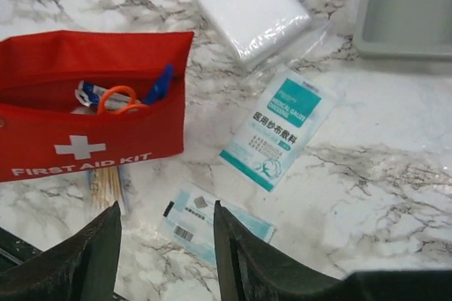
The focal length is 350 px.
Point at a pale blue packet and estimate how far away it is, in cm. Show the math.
Location: (290, 109)
Opposite edges: (245, 174), (310, 83)
Size in pixels = √((310 - 245)² + (174 - 83)²) = 112 px
Physical size ≈ 9.8 cm
Depth = focal length · physical size / size in pixels = 350 · 9.8 / 112 = 30.6 cm
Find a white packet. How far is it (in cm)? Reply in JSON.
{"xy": [245, 3], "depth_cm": 30.6}
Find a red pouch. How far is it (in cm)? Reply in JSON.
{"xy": [22, 79], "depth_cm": 21.9}
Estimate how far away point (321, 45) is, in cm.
30.2
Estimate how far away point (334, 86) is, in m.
0.296
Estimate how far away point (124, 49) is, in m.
0.225
